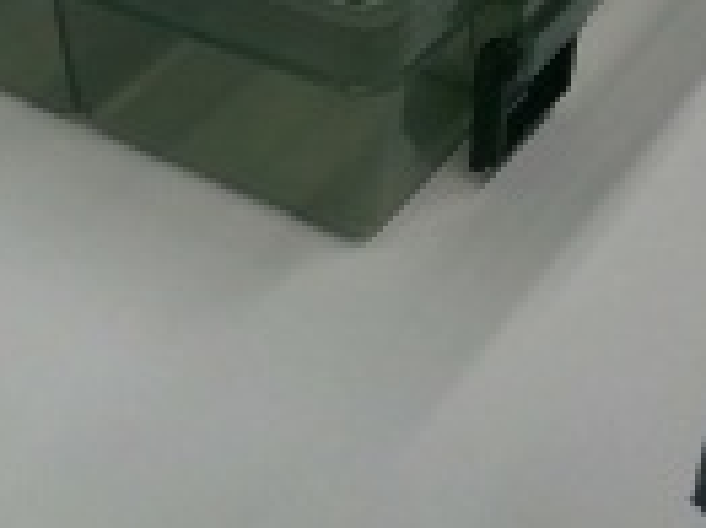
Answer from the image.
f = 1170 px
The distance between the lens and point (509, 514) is 0.162 m.
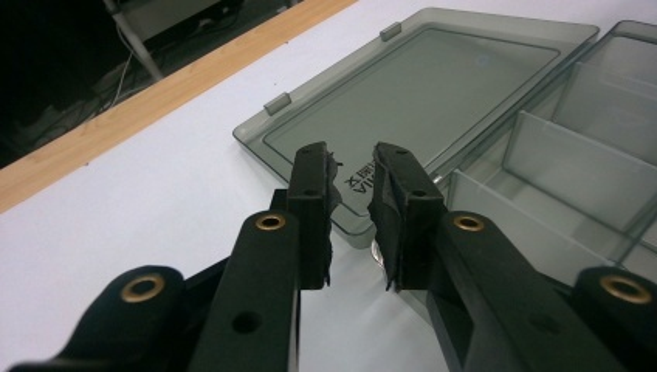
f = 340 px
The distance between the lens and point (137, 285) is 0.062 m.
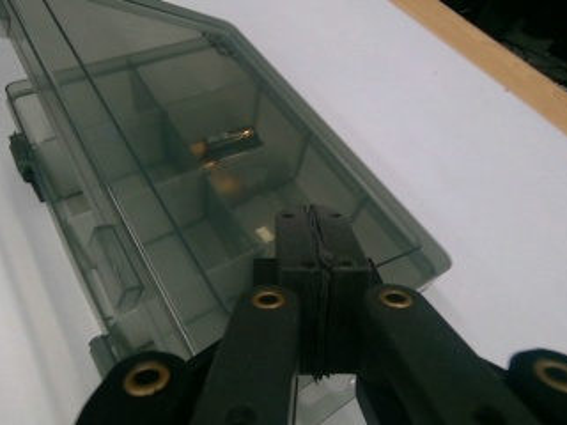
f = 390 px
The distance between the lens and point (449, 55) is 0.354 m.
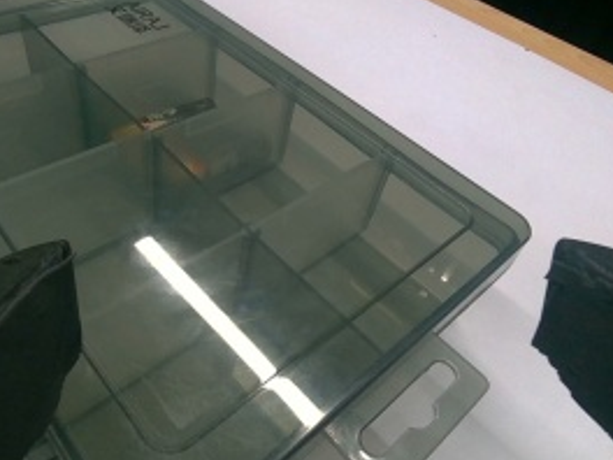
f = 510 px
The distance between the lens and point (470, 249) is 0.146 m.
